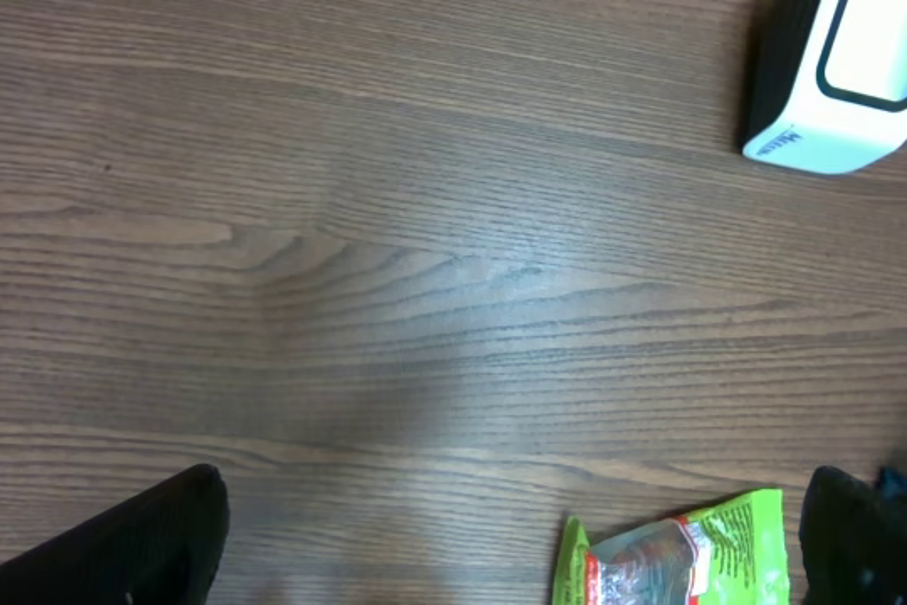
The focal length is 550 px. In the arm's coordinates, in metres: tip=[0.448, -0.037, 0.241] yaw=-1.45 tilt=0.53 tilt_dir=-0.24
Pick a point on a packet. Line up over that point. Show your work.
Packet: at (702, 557)
Going straight down, the gripper lands at: (424, 371)
Offset right in the picture: about 0.178 m
Offset up in the picture: about -0.119 m
Picture right, in the arm's axes = (cos(yaw), sin(yaw)) = (cos(-1.45), sin(-1.45)) = (0.121, -0.993)
Picture up, in the arm's axes = (-sin(yaw), cos(yaw)) = (0.993, 0.121)
Move = offset right * picture right + offset up * picture up = 0.178 * (0.121, -0.993) + (-0.119) * (0.993, 0.121) = (-0.097, -0.191) m
Target = tip + move = (0.448, -0.037) + (-0.097, -0.191) = (0.351, -0.228) m
Distance to move = sqrt((-0.097)^2 + (-0.191)^2) = 0.214 m
Lined up before moving (within 0.02 m)? 0.214 >= 0.02, so no
